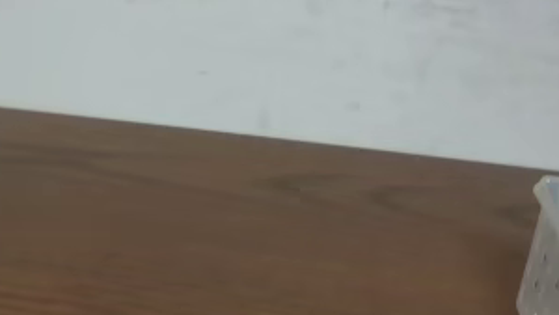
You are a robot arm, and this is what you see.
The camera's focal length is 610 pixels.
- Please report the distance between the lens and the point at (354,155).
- 24.6 inches
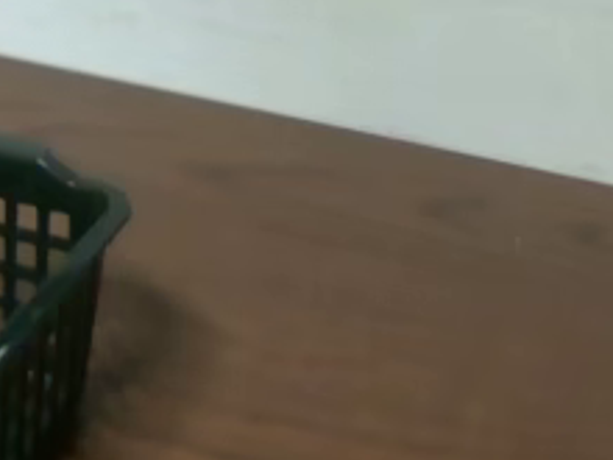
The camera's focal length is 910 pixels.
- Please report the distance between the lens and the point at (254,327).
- 16.3 inches
